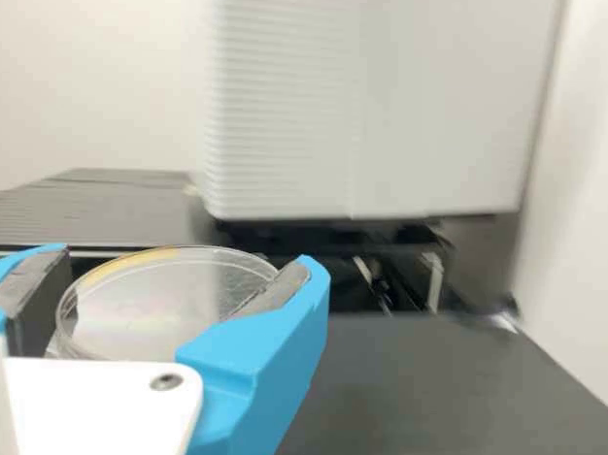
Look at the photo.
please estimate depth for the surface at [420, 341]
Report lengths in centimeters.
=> 26.8 centimetres
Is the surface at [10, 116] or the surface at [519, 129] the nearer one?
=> the surface at [519, 129]
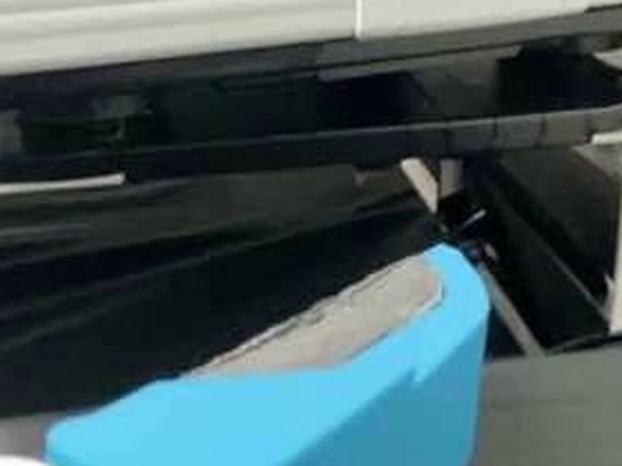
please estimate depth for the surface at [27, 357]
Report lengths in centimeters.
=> 55.9 centimetres
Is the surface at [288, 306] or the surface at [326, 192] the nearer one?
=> the surface at [288, 306]
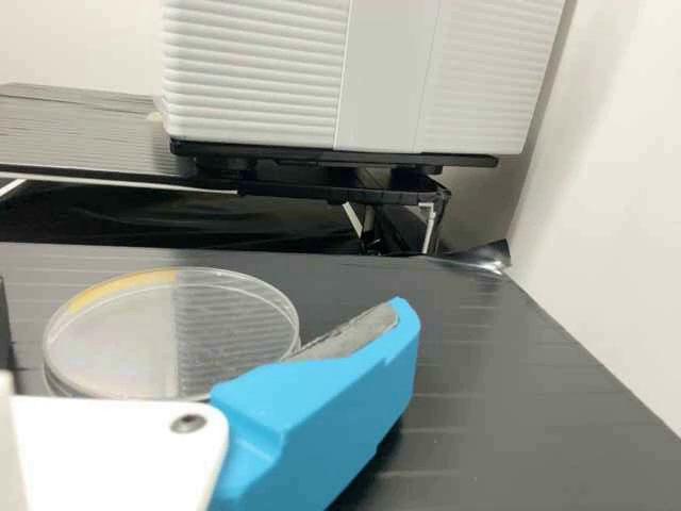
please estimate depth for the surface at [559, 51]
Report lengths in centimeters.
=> 42.7 centimetres
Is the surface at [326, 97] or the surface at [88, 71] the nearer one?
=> the surface at [326, 97]
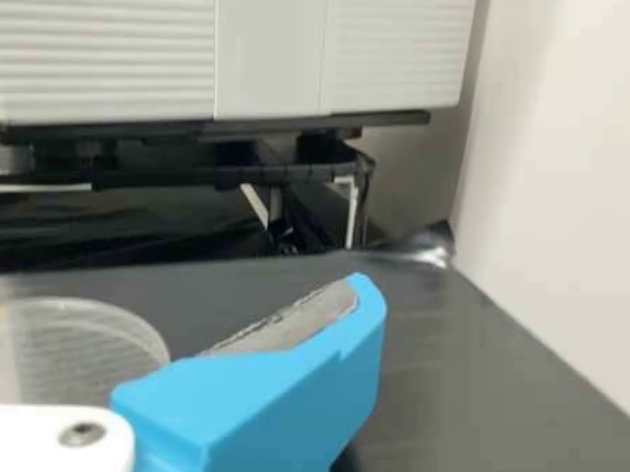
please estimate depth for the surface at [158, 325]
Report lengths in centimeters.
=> 22.4 centimetres
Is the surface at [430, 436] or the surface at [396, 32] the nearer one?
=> the surface at [430, 436]
